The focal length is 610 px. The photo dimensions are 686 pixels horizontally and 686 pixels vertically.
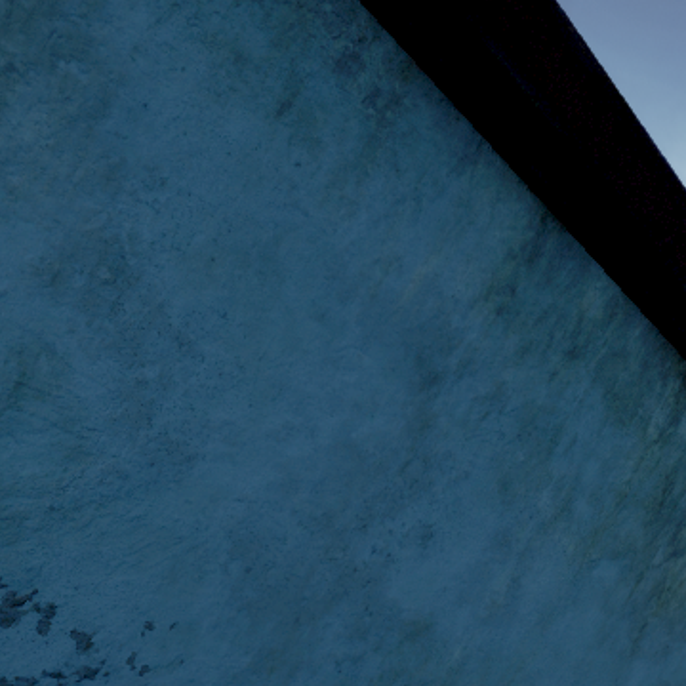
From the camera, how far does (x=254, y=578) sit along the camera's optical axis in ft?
4.31

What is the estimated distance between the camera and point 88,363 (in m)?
1.14

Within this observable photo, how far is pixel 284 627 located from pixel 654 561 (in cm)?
129

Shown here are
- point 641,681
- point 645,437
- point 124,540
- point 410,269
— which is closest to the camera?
point 124,540

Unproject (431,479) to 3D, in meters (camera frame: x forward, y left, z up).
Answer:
(1.46, -0.22, -0.34)

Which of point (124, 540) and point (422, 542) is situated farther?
point (422, 542)

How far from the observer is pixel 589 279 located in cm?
155

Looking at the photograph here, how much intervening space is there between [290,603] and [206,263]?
76 cm

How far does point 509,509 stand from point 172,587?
2.84 feet

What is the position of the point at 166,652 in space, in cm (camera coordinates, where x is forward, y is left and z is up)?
(126, 37, -66)

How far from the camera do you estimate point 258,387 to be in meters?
1.26

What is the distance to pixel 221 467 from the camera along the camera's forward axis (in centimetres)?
125

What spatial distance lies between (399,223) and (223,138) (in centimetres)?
37

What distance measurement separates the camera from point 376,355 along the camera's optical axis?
1.35 meters

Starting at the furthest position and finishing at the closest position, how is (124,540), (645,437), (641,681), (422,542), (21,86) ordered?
(641,681) → (645,437) → (422,542) → (124,540) → (21,86)

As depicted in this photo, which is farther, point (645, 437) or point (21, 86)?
point (645, 437)

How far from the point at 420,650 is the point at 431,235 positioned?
1067 mm

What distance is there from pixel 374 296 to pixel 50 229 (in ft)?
1.93

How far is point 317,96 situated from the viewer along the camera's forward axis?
1.23 m

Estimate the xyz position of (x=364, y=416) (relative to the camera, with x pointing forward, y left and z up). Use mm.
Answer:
(1361, -54, -169)

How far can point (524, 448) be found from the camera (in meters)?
1.56

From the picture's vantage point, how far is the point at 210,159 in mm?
1174

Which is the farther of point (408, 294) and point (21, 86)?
point (408, 294)
